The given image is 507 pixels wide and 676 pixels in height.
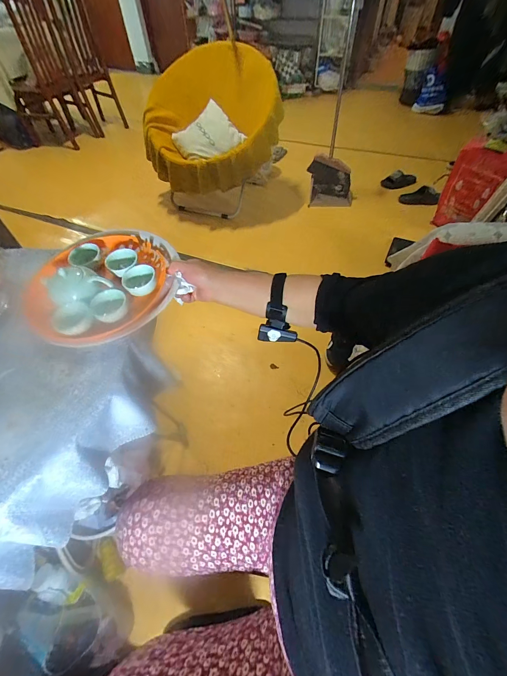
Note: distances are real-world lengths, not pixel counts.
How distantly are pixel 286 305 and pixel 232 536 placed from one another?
0.36 meters

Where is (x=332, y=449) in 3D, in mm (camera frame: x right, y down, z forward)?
(77, 108, 284)

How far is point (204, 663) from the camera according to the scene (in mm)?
367

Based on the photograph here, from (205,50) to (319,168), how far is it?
88.5 cm

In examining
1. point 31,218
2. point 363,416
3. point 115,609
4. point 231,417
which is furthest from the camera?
point 31,218

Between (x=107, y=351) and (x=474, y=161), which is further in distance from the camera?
(x=474, y=161)

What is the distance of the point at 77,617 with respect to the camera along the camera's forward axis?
2.207ft

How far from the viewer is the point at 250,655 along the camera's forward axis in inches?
14.79

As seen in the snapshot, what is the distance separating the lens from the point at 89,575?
0.73m

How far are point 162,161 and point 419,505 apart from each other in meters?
1.94

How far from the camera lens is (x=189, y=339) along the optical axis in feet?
4.14

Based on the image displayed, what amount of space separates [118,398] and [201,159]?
61.65 inches

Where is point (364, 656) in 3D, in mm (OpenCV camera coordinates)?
(75, 215, 198)

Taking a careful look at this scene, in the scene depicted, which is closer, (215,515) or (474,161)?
(215,515)

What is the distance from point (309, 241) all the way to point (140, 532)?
176.5 centimetres

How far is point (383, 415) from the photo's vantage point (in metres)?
0.23

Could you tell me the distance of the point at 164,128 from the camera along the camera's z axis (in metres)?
1.75

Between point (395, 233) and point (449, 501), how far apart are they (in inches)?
75.59

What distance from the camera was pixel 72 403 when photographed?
0.42m

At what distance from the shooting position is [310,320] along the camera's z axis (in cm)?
48.5

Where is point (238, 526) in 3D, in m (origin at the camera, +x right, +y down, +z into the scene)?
(-0.023, 0.286, 0.442)

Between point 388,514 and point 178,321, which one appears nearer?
point 388,514

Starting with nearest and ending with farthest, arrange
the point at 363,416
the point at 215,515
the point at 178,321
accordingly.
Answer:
1. the point at 363,416
2. the point at 215,515
3. the point at 178,321
